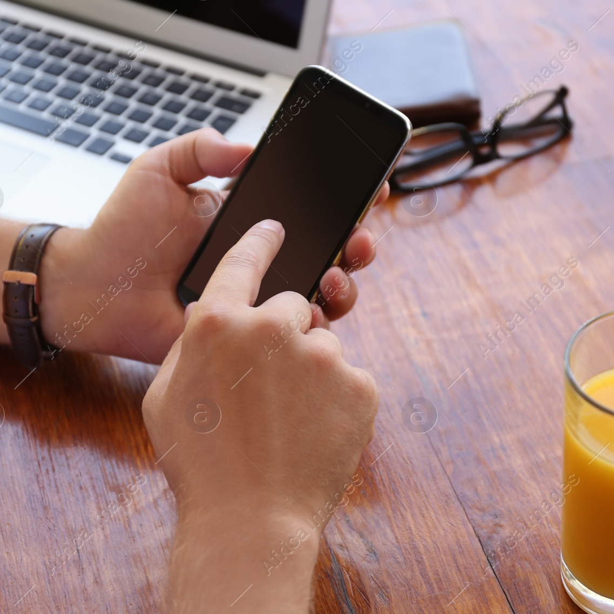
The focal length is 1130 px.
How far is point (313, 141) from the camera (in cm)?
59.8
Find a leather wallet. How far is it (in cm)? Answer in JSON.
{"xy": [413, 71], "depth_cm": 76.3}
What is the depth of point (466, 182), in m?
0.713
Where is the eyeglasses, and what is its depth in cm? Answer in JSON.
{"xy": [483, 144], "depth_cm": 72.5}
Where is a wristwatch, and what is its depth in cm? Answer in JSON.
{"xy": [26, 296], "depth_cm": 60.8}
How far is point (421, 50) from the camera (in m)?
0.779
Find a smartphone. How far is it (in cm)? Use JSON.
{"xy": [306, 182], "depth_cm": 59.6}
